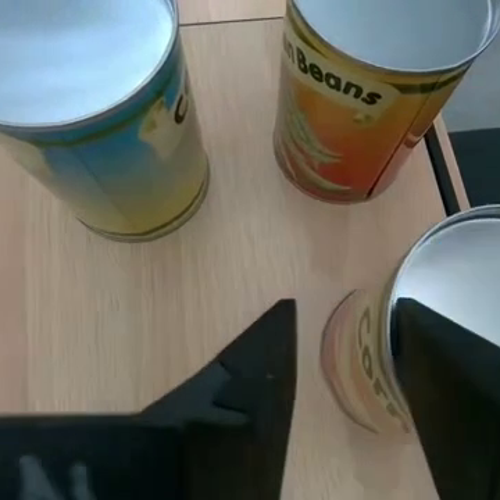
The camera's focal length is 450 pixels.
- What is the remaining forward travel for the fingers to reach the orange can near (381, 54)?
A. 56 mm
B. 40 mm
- B
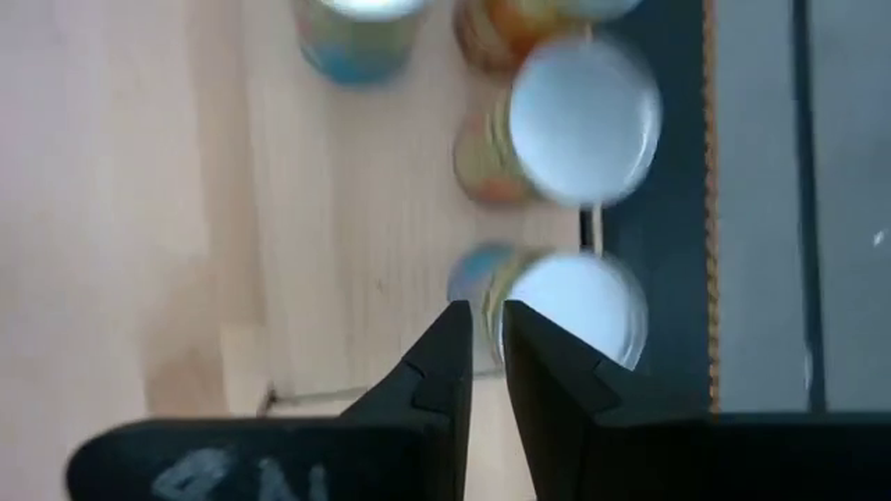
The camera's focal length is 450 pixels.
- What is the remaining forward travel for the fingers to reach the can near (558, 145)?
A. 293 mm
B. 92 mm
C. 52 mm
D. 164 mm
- B
